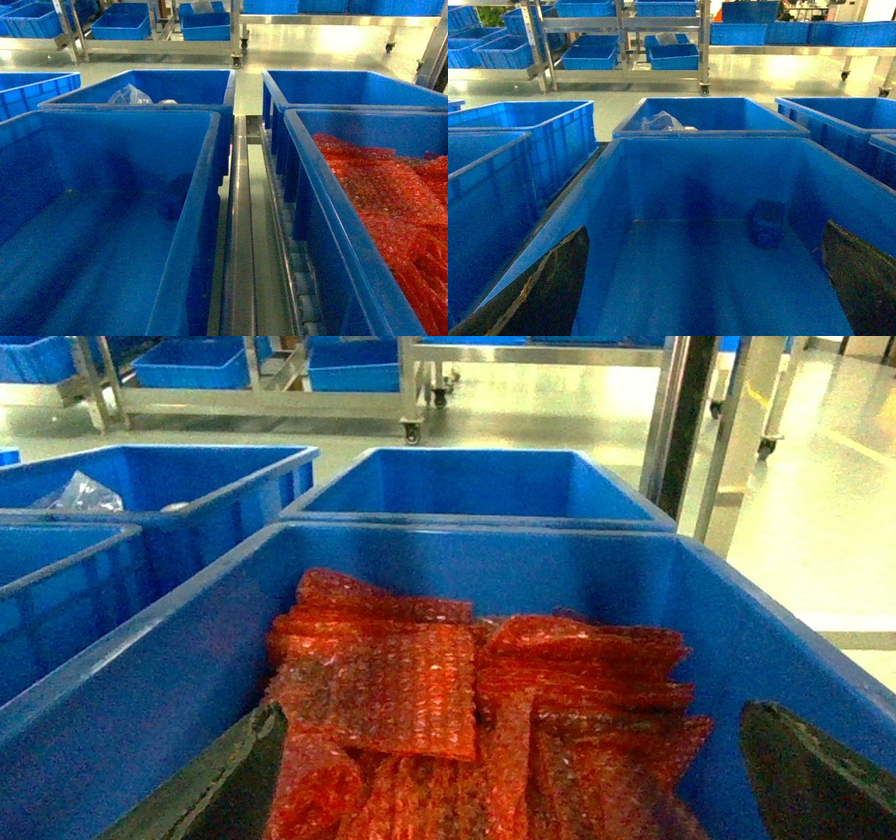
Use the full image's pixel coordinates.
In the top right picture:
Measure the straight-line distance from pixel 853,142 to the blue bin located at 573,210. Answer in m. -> approximately 0.497 metres
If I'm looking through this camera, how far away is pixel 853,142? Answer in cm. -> approximately 51.5 centimetres
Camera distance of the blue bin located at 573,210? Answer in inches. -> approximately 9.8 inches
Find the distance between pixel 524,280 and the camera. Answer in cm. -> approximately 7.1 centimetres
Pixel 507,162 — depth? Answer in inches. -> approximately 17.0 inches
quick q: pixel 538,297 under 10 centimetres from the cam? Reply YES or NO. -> YES
